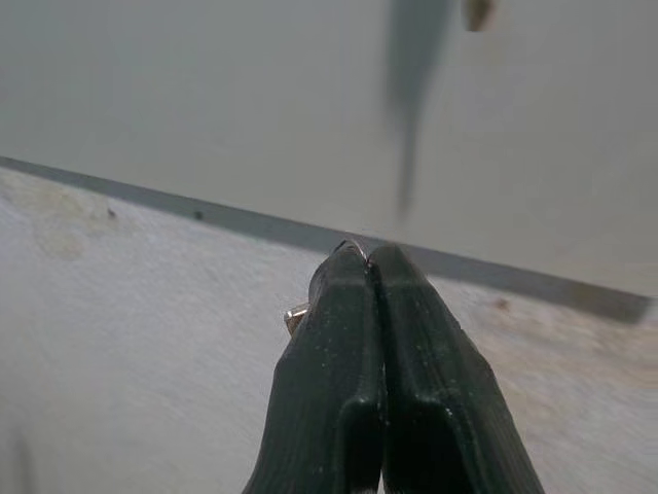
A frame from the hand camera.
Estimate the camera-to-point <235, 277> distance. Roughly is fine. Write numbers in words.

One hundred sixty millimetres.

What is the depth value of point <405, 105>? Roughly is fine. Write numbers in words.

One hundred six millimetres.

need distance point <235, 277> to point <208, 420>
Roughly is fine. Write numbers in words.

Ninety-five millimetres.

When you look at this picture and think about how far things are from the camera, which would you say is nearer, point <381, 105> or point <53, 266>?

Point <381, 105>.

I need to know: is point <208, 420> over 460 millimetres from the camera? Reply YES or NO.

NO.

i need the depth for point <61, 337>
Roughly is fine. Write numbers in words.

Two hundred forty millimetres.

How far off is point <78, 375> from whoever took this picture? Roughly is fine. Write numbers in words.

Two hundred forty-eight millimetres.

